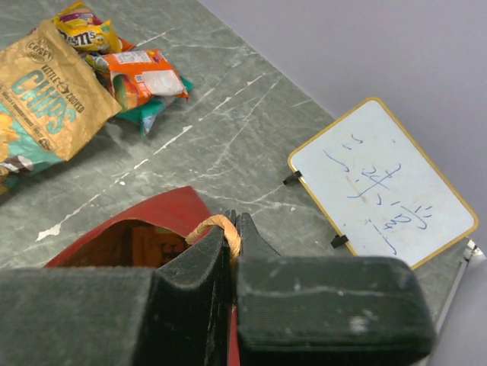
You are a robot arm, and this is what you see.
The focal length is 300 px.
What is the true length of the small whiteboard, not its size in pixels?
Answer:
11.6 inches
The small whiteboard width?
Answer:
8.2 inches
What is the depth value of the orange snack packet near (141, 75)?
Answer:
20.7 inches
